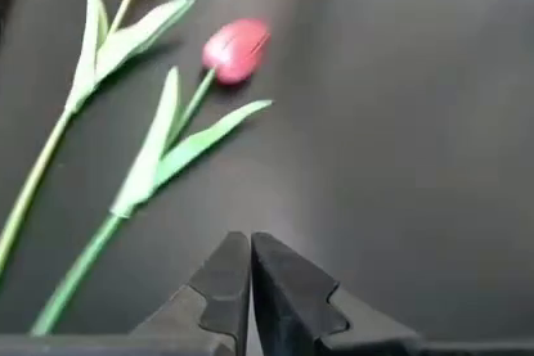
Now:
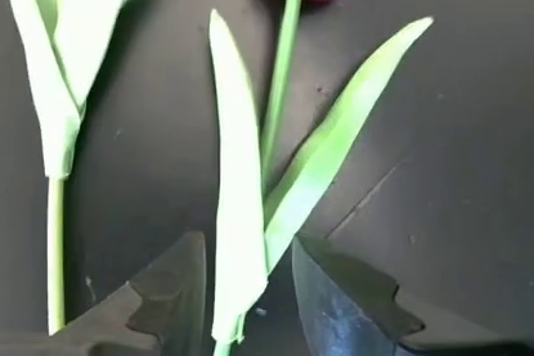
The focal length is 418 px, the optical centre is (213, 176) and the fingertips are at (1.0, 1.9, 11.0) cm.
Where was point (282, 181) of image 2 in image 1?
[175, 145]
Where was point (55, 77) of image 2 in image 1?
[90, 66]
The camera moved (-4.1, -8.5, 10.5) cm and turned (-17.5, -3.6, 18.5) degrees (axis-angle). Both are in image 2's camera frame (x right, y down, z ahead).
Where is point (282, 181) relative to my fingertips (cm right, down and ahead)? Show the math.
Same point in image 1: (175, 145)
Lens distortion: small
Corrected for the turn = (175, 145) rotated by (17.5, 3.6, -18.5) degrees = (170, 23)
Disparity in y = 23 − 181 = -158 px
Pixels from centre = 23 − 176 = -153 px
Depth = (focal length × move down − pixels from centre × move ahead) ÷ disparity = (418 × (-8.5) − (-153) × 10.5) ÷ (-158) = (-3553 − (-1606.5)) ÷ (-158) = -1946.5 ÷ (-158) = 12.3 cm
Right of the camera = (x − centre x) × depth ÷ focal length = (282 − 213) × 12.3 ÷ 418 = 2.0 cm
Down from the camera = (y − centre y) × depth ÷ focal length = (181 − 176) × 12.3 ÷ 418 = 0.1 cm
Offset = (right, down, depth) − fingertips = (2.0, 0.1, 12.3) − (1.0, 1.9, 11.0) = (1.0, -1.8, 1.3) cm
Is that point where the fingertips would close? no
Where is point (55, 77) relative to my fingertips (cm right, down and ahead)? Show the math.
Same point in image 1: (90, 66)
Lens distortion: small
Corrected for the turn = (90, 66) rotated by (17.5, 3.6, -18.5) degrees = (52, -33)
Disparity in y = -33 − 77 = -110 px
Pixels from centre = -33 − 176 = -209 px
Depth = (focal length × move down − pixels from centre × move ahead) ÷ disparity = (418 × (-8.5) − (-209) × 10.5) ÷ (-110) = (-3553 − (-2194.5)) ÷ (-110) = -1358.5 ÷ (-110) = 12.3 cm
Right of the camera = (x − centre x) × depth ÷ focal length = (55 − 213) × 12.3 ÷ 418 = -4.6 cm
Down from the camera = (y − centre y) × depth ÷ focal length = (77 − 176) × 12.3 ÷ 418 = -2.9 cm
Offset = (right, down, depth) − fingertips = (-4.6, -2.9, 12.3) − (1.0, 1.9, 11.0) = (-5.6, -4.8, 1.3) cm
Is that point where the fingertips would close? no
